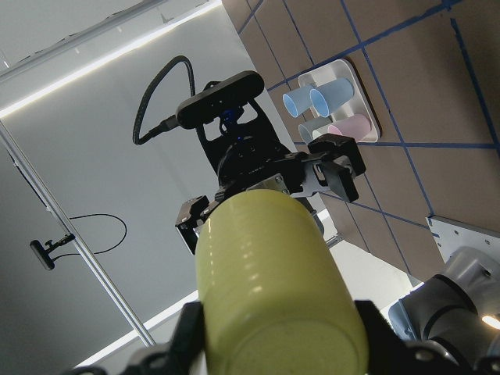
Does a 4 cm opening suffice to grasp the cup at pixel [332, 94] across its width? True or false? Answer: False.
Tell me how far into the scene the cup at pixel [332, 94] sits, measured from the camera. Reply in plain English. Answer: 85.5 cm from the camera.
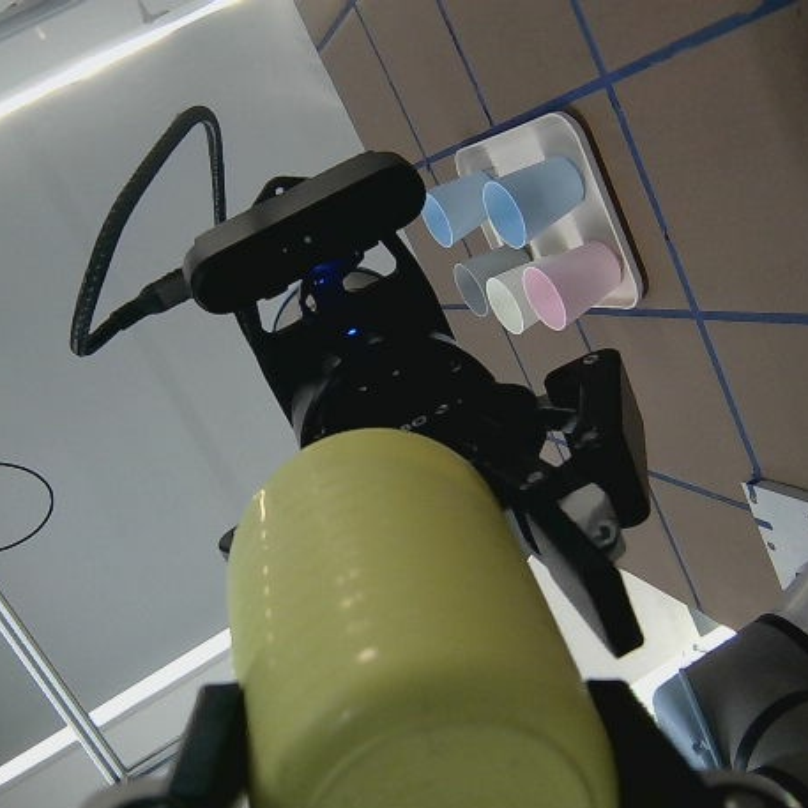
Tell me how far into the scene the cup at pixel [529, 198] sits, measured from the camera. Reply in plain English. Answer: 83.2 cm from the camera.
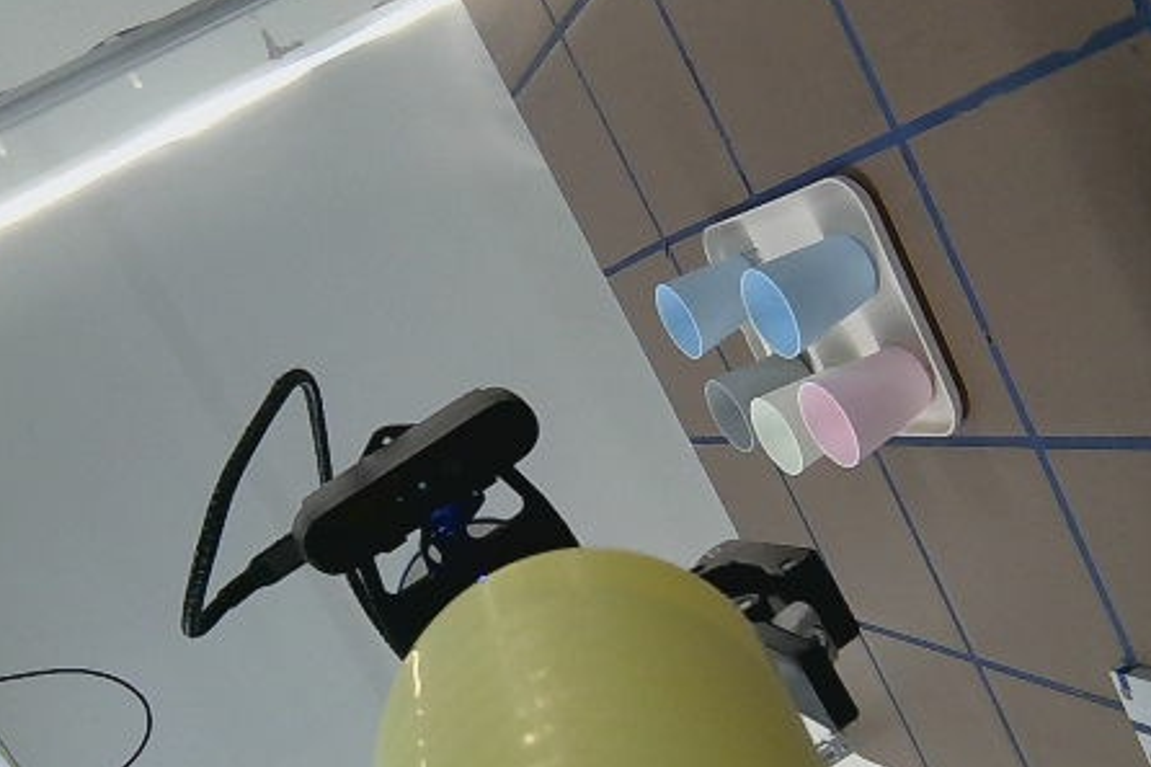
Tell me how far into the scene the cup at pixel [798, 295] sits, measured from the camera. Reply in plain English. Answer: 90.0 cm from the camera.
